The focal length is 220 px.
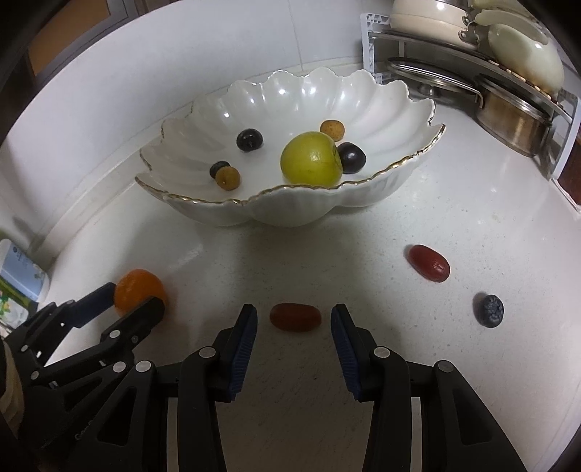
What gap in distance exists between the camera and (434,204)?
166 mm

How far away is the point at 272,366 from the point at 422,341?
0.301ft

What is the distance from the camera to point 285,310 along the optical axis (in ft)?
0.411

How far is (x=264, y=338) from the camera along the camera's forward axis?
130 mm

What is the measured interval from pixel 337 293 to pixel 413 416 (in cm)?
9.4

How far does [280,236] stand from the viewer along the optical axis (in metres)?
0.172

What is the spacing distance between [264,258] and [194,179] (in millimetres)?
113

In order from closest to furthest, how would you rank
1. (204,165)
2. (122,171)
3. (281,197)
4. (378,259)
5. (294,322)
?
(281,197), (294,322), (378,259), (204,165), (122,171)

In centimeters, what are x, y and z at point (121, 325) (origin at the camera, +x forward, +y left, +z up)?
(9.2, 9.6, -4.2)

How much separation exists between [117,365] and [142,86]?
0.346 meters

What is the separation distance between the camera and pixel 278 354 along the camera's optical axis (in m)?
0.124

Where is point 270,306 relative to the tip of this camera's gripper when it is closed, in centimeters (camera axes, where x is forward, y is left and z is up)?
(1.2, 1.6, 0.0)

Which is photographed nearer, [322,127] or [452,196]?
[452,196]

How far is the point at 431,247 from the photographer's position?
145mm

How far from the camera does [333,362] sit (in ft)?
0.381

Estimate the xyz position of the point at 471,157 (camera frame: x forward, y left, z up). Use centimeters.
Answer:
(19.7, -22.3, 11.5)

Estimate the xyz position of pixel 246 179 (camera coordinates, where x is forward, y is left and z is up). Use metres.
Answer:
(0.205, 0.045, 0.067)

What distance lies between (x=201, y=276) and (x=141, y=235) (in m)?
0.111

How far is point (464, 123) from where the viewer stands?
0.818 feet

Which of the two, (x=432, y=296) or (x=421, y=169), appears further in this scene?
(x=421, y=169)

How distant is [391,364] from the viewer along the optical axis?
2.64 inches

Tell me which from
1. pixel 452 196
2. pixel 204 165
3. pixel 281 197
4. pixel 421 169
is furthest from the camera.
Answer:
pixel 204 165

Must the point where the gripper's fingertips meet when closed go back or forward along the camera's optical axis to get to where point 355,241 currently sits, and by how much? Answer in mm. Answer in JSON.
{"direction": "forward", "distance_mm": 29}

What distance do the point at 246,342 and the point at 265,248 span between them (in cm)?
8.7

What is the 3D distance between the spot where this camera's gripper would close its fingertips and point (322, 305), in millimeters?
18

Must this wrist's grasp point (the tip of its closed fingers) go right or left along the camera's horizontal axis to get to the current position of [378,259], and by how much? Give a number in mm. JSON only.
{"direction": "right", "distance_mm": 57}

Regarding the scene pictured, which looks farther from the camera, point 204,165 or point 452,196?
point 204,165
